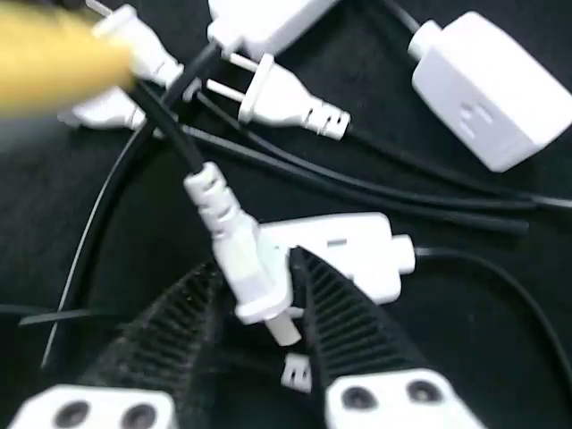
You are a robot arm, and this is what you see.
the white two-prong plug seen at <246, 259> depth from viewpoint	9.8cm
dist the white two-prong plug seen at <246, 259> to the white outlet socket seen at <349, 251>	4.5cm
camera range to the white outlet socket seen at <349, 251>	13.1cm
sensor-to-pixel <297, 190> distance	14.8cm
